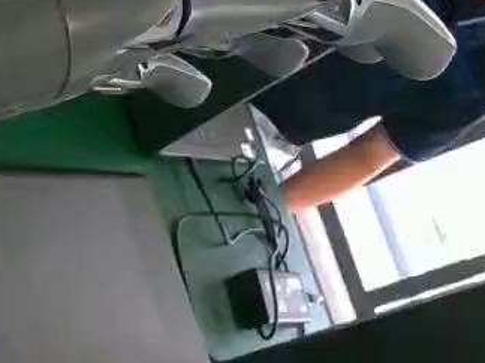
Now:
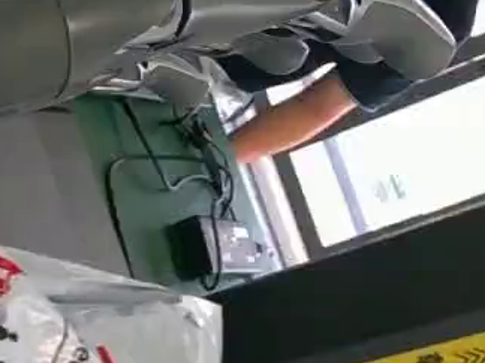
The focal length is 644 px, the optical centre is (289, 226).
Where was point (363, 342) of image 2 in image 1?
out of view
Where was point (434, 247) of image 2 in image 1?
[483, 306]
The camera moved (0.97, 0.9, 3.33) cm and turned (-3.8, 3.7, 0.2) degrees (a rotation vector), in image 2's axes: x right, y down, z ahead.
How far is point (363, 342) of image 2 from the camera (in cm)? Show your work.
Match in image 1: out of view, so can't triangulate
Estimated depth ≈ 32.5 cm
